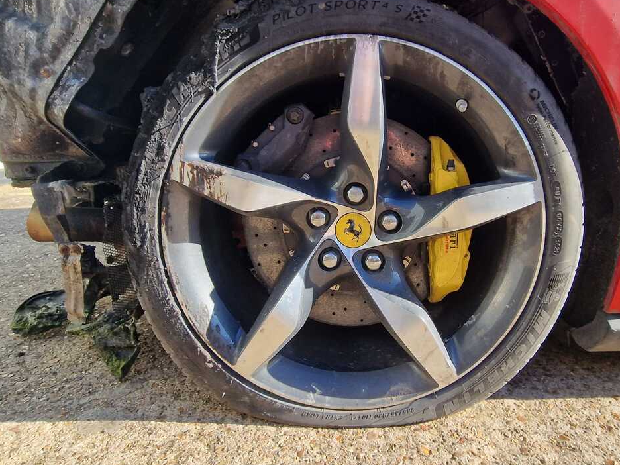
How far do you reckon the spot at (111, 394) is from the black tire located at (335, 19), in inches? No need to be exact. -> 27
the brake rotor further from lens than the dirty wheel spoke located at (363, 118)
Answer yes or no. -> Yes
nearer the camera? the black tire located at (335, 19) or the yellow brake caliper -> black tire
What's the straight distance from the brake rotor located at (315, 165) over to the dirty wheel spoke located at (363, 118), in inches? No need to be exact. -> 7
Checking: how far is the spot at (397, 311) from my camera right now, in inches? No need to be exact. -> 31
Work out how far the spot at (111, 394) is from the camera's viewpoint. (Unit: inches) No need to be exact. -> 35
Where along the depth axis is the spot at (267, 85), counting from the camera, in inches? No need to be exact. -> 31
